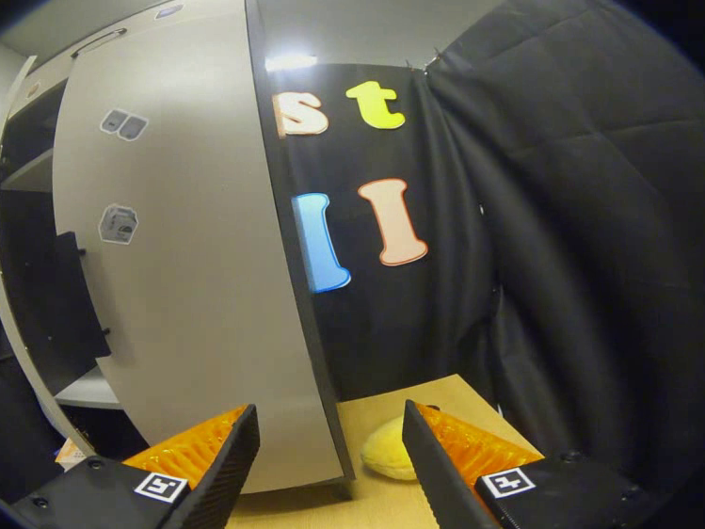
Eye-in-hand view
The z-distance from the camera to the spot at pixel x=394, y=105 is 40.8 in.
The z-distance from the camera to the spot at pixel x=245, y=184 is 10.2 in.
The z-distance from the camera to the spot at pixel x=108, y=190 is 8.3 in.
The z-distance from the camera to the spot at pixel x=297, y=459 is 12.1 in.
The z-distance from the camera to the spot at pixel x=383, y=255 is 36.9 in.
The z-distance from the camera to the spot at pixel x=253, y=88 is 9.8 in.
